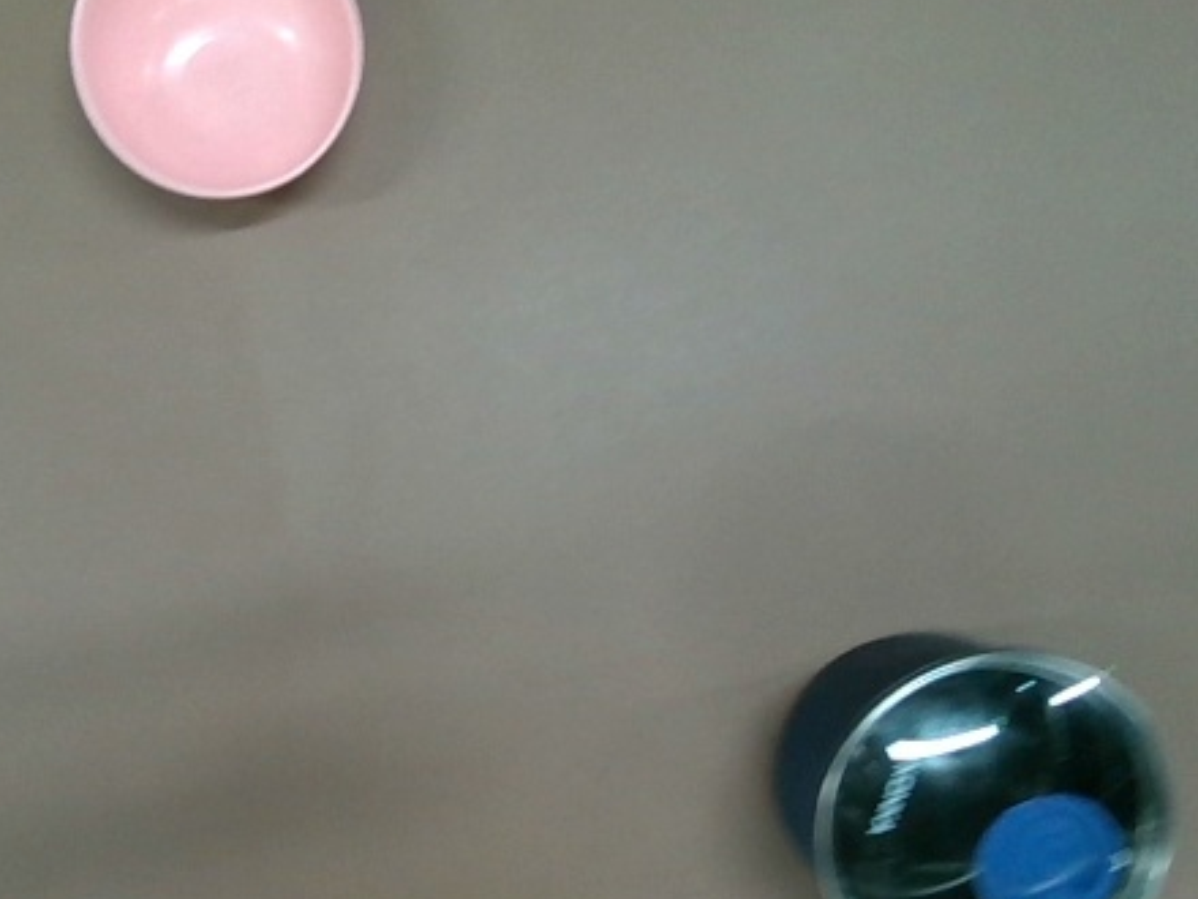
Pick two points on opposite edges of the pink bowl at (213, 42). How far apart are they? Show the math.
Actual size: about 13.9 cm
Opposite edges: (72, 66), (360, 66)
Apparent size = 360 - 72 = 288 px
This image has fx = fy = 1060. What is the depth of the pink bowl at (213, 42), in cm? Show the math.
Distance = focal length * actual size / apparent size = 1060 * 13.9 / 288 = 51.2 cm
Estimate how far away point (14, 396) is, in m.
0.571
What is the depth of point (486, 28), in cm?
54.6
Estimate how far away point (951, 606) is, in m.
0.585
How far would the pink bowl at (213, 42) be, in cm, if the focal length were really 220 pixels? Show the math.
Distance = focal length * actual size / apparent size = 220 * 13.9 / 288 = 10.6 cm
